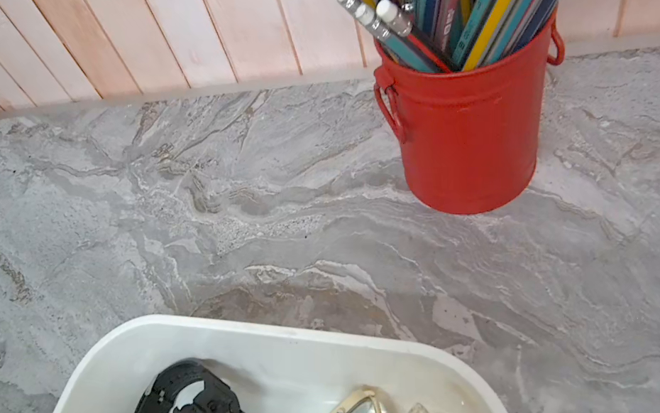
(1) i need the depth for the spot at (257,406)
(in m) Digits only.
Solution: 0.294
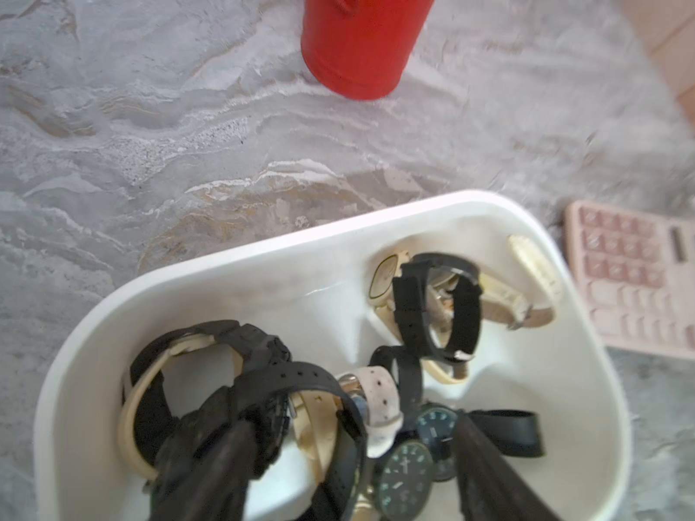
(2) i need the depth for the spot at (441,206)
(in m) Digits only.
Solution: 0.155
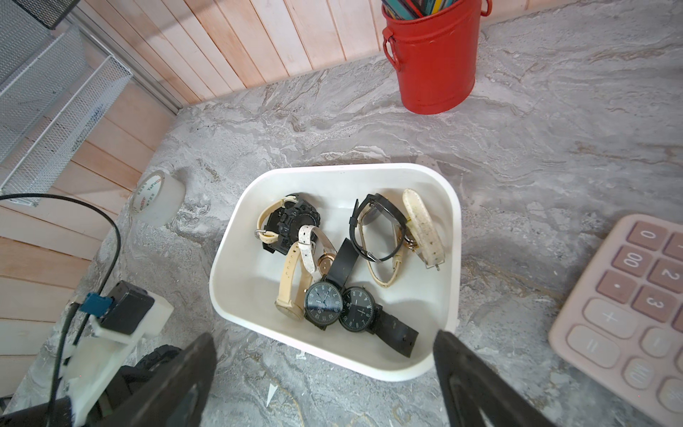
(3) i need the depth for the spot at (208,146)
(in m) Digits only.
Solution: 0.551
